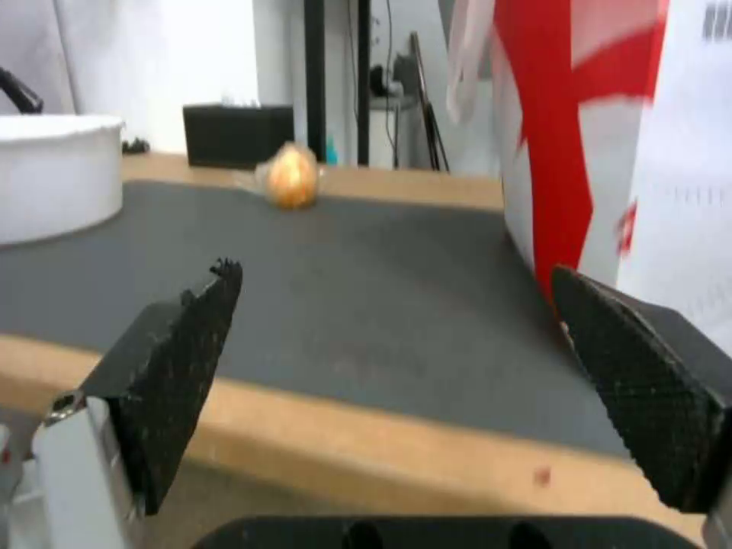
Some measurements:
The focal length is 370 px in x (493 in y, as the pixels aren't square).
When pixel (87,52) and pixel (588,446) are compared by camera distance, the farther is pixel (87,52).
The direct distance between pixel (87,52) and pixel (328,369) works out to 1086 mm.
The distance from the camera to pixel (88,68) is 961 mm.
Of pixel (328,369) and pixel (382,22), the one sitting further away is pixel (382,22).
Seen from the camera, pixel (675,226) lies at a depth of 210 mm.
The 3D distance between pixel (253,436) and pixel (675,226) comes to 259 mm.
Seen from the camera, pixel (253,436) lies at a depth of 215 mm.
